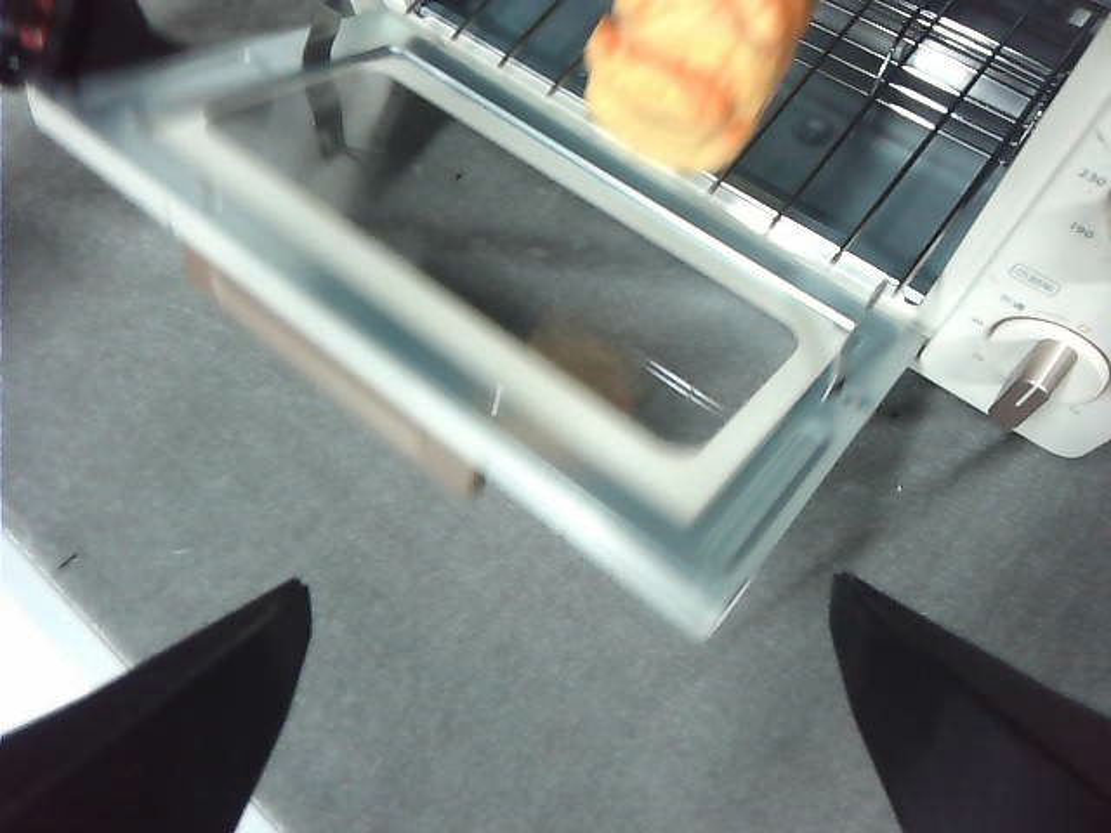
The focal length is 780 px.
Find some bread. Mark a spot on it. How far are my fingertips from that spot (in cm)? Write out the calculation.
Where the fingertips would meet: pixel (575, 601), depth ≈ 12.3 cm
Bread: pixel (693, 73), depth ≈ 24.5 cm
Forward = object depth − fingertip depth = 24.5 − 12.3 = 12.2 cm
Right of the fingertips ≈ 3.8 cm
Down from the fingertips ≈ -13.6 cm
Distance = √(forward² + right² + down²) = √(12.2² + 3.8² + (-13.6)²) = 18.7 cm
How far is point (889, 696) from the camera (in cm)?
10.2
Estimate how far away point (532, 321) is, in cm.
35.8
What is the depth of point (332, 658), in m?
0.316
